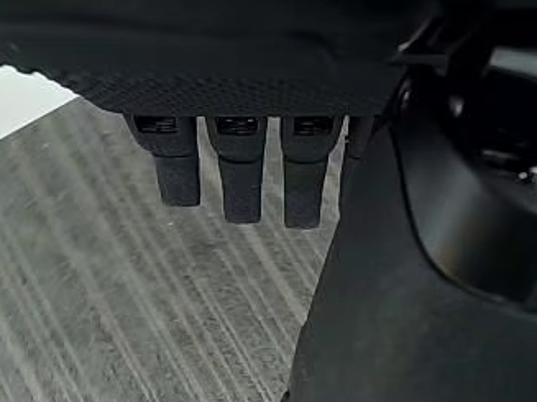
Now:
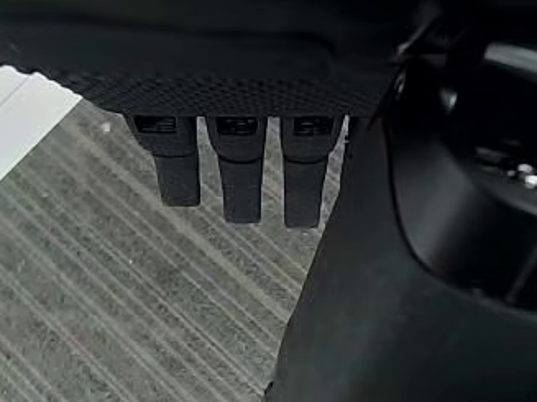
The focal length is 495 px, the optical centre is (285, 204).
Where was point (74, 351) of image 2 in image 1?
[89, 295]
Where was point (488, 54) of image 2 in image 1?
on the gripper
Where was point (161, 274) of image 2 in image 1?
[196, 246]
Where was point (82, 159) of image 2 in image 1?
hidden
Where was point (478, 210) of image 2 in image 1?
on the gripper
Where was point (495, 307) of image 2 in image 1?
on the gripper
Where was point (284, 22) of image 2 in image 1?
on the gripper
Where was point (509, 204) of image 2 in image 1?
on the gripper
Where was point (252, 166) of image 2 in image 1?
on the gripper
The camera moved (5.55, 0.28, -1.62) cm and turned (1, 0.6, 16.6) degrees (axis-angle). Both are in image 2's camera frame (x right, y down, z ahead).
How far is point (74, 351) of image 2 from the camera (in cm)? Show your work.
Match in image 1: (89, 295)
Lens distortion: small
With the camera's turn undone = (89, 295) rotated by (-1, -0.6, -16.6) degrees = (118, 358)
Parallax in x = 118 - 74 = 44 px
Pixels from centre = 118 - 285 = -167 px
Depth = (focal length * move right - pixels from centre * move ahead) / parallax = (495 * 5.55 - (-167) * (-1.62)) / 44 = (2747.25 - 270.54) / 44 = 2476.71 / 44 = 56.3 cm
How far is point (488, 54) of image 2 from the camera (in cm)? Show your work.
Match in image 1: it moves with the camera, so can't triangulate
Depth ~ 5.3 cm
